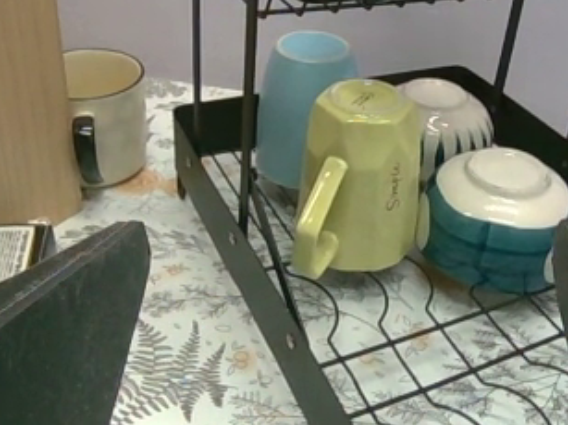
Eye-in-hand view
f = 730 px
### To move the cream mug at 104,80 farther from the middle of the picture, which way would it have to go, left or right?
Left.

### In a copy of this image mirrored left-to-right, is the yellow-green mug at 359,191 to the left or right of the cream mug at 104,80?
Left.

